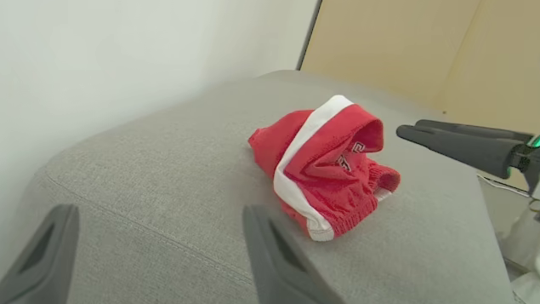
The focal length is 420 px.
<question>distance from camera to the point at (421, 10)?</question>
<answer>Approx. 174.3 cm</answer>
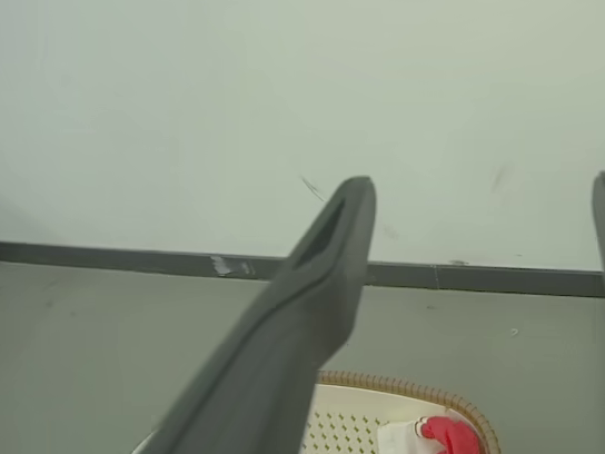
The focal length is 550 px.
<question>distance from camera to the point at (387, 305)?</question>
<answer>Approx. 78.7 cm</answer>
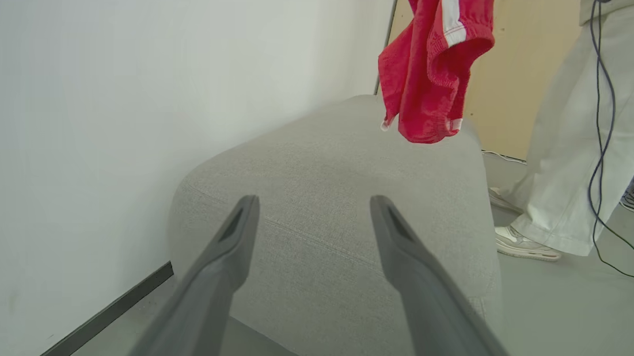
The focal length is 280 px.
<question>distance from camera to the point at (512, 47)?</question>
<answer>Approx. 146.8 cm</answer>
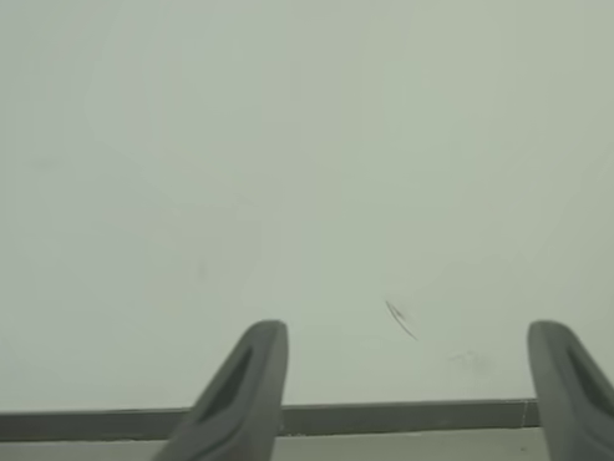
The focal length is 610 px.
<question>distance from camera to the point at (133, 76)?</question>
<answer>Approx. 53.8 cm</answer>
